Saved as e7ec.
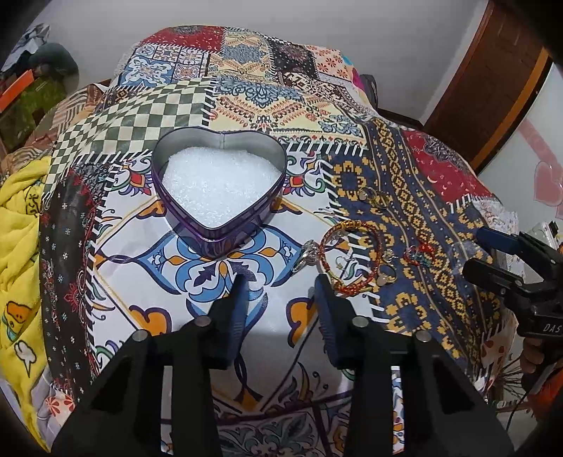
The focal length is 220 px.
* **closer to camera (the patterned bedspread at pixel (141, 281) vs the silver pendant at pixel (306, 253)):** the patterned bedspread
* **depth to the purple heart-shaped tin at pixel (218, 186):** 136 mm
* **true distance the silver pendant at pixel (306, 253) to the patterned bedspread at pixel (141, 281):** 111 mm
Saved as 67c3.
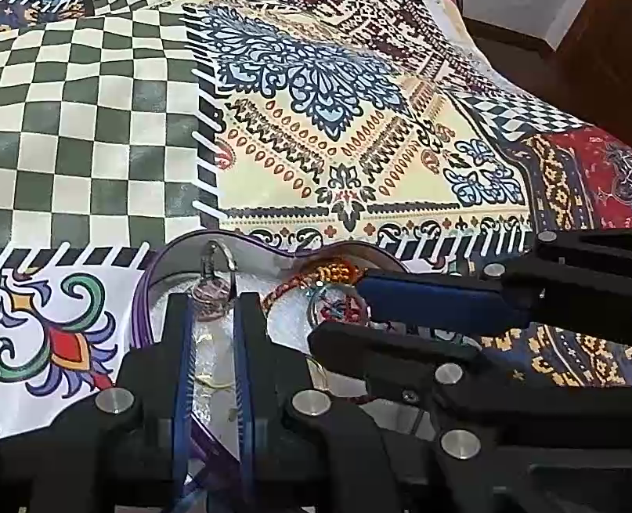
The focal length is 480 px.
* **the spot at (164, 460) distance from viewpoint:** 73 mm
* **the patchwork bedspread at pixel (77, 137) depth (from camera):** 161 mm
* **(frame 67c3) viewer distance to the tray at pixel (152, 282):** 134 mm
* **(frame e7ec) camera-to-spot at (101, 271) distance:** 101 mm
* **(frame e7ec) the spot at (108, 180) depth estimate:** 135 mm
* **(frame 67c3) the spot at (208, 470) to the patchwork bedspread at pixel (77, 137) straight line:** 128 mm
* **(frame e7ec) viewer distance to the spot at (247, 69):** 427 mm
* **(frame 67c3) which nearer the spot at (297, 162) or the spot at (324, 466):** the spot at (324, 466)
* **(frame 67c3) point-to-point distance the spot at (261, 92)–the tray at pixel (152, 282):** 109 mm
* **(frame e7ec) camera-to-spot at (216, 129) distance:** 186 mm
